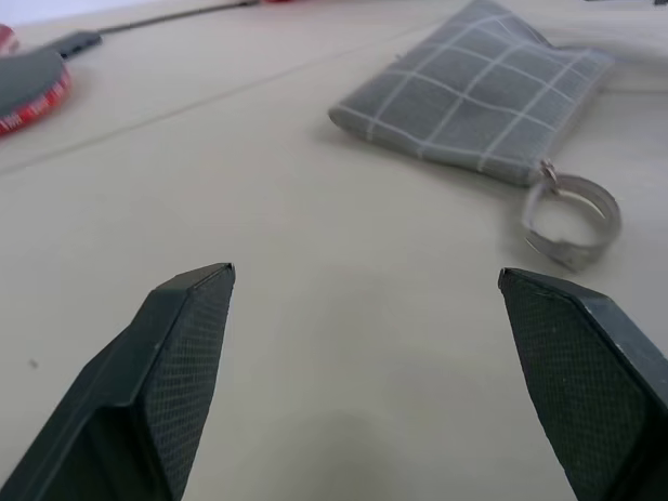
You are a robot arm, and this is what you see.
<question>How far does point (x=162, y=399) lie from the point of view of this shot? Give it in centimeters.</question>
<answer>About 6 centimeters.</answer>
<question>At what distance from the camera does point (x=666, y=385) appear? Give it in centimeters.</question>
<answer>About 6 centimeters.</answer>
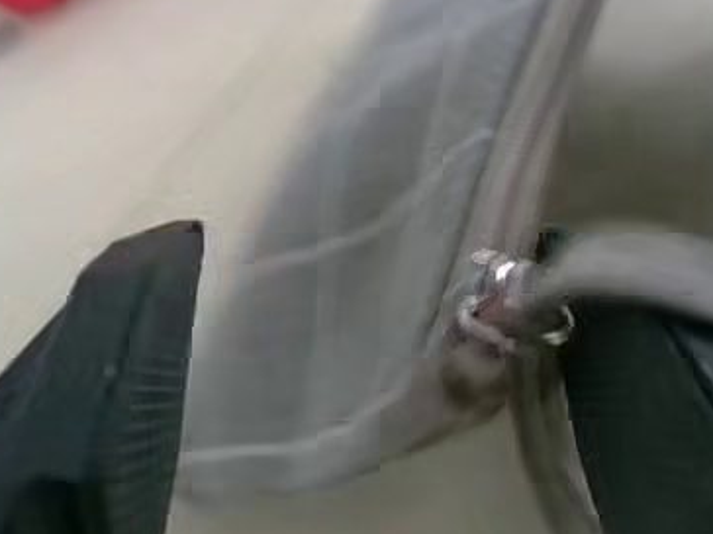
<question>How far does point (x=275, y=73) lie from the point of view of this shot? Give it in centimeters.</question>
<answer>About 32 centimeters.</answer>
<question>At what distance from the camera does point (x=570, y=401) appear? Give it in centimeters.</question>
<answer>About 9 centimeters.</answer>
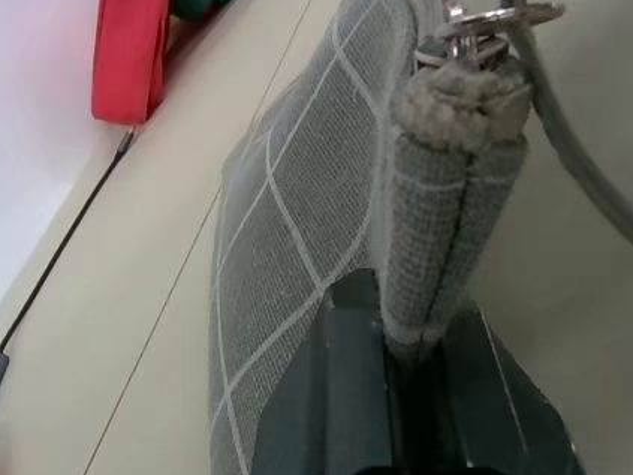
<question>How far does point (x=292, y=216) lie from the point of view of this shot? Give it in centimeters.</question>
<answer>About 13 centimeters.</answer>
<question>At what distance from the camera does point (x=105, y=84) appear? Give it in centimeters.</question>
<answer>About 53 centimeters.</answer>
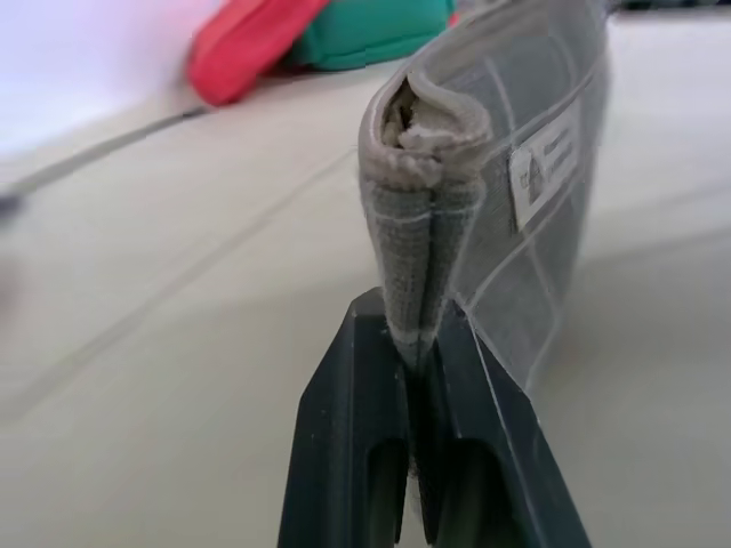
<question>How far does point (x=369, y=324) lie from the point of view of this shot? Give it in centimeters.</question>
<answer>About 7 centimeters.</answer>
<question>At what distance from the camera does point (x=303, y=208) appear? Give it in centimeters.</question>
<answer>About 29 centimeters.</answer>
